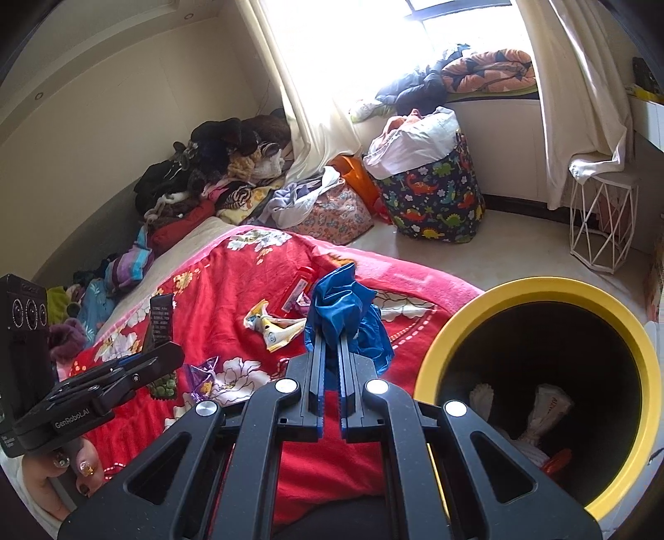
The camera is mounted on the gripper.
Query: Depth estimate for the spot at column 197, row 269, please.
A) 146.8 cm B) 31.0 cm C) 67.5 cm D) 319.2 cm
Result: C) 67.5 cm
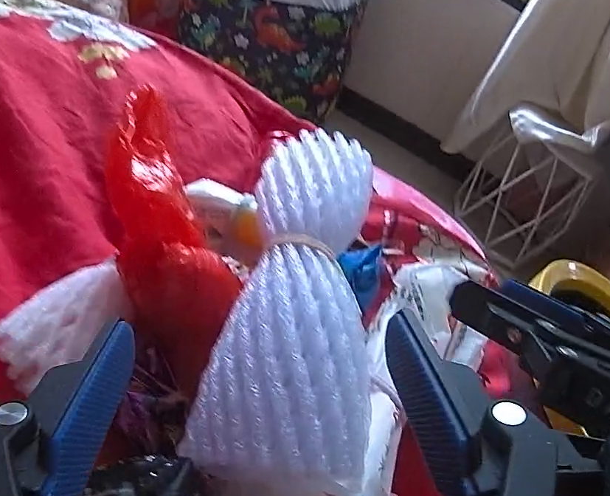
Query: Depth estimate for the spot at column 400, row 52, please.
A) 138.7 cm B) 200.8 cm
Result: A) 138.7 cm
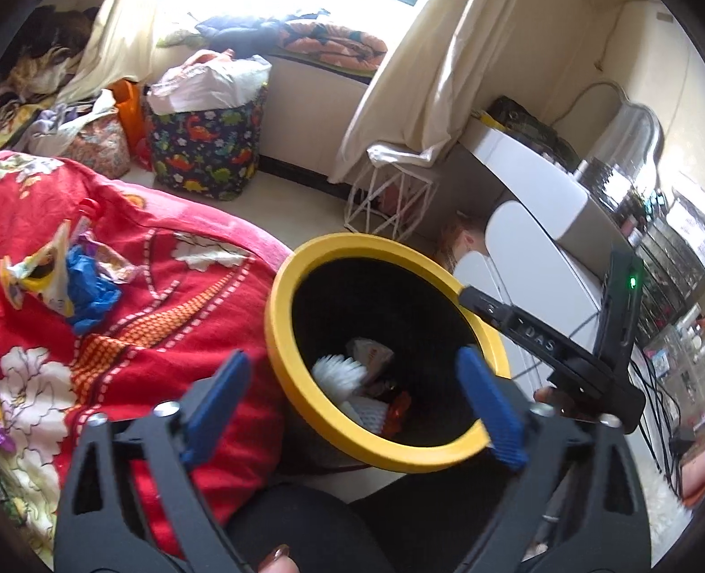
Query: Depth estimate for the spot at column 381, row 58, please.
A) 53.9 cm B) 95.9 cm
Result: B) 95.9 cm
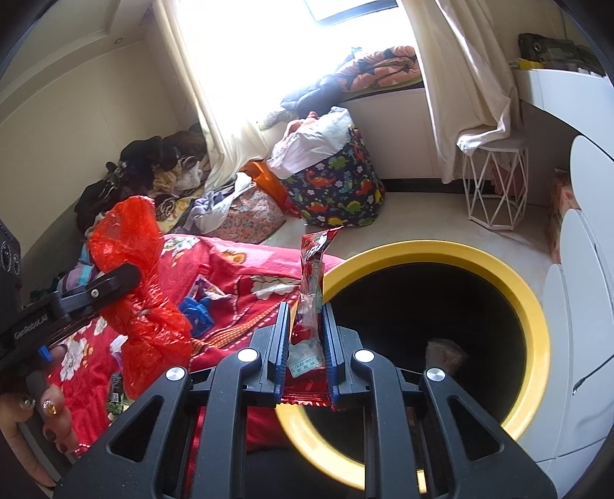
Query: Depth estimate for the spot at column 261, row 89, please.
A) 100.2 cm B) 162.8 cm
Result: B) 162.8 cm
